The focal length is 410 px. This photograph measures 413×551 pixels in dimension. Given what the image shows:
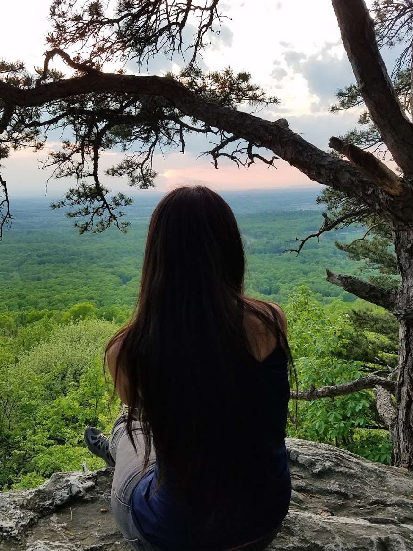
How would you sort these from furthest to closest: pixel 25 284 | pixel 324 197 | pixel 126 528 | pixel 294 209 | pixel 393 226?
1. pixel 25 284
2. pixel 294 209
3. pixel 324 197
4. pixel 393 226
5. pixel 126 528

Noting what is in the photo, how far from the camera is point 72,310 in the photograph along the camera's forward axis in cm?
3497

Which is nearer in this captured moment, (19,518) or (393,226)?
(19,518)

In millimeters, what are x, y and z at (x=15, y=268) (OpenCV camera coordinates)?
(-20364, -719, 43313)

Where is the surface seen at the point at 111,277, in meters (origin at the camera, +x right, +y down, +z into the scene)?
(-9.73, 0.18, 41.94)

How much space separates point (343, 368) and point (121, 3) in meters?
5.88

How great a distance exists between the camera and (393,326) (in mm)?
7489

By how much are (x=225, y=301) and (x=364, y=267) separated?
7.71 meters

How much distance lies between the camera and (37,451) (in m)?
19.6

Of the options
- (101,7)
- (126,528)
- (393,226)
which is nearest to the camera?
(126,528)

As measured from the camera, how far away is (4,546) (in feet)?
4.78

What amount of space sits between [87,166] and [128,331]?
2404 mm

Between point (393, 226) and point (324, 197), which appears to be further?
point (324, 197)

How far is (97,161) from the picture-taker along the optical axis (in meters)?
3.20

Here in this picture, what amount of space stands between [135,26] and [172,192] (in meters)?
2.29

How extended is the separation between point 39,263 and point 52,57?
4459cm

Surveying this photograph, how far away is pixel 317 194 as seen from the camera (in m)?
3.99

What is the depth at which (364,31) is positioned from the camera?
6.87 ft

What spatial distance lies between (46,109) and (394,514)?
3.12 metres

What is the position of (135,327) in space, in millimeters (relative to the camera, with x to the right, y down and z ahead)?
(-210, 153, 1201)

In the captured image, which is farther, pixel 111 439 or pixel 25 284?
pixel 25 284

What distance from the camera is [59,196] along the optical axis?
11.3 ft

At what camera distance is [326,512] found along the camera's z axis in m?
1.80
